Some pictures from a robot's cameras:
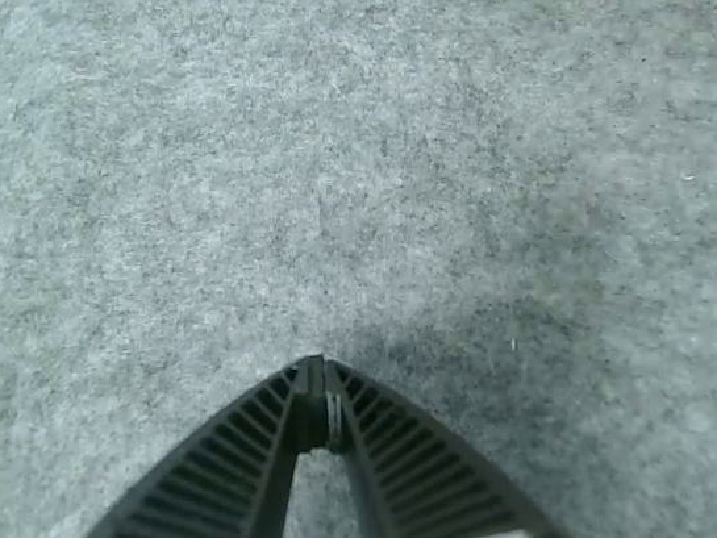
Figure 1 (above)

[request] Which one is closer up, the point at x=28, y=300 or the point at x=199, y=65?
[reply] the point at x=28, y=300
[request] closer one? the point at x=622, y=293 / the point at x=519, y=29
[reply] the point at x=622, y=293
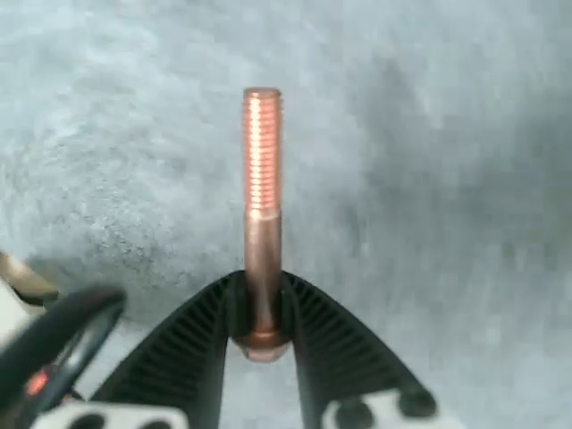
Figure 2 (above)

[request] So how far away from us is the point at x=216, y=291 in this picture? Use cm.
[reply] 11.8 cm
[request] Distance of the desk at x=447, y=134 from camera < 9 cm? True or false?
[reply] false
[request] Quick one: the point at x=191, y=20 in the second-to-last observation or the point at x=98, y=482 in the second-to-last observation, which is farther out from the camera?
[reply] the point at x=191, y=20 in the second-to-last observation
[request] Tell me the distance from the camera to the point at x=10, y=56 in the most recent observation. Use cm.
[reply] 16.0 cm
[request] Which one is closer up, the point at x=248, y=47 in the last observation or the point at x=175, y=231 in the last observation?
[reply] the point at x=248, y=47 in the last observation
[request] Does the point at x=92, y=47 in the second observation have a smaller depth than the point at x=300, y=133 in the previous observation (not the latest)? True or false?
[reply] true
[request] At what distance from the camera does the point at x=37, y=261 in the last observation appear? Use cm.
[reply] 20.5 cm
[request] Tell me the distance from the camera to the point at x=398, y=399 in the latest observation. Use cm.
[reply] 7.8 cm
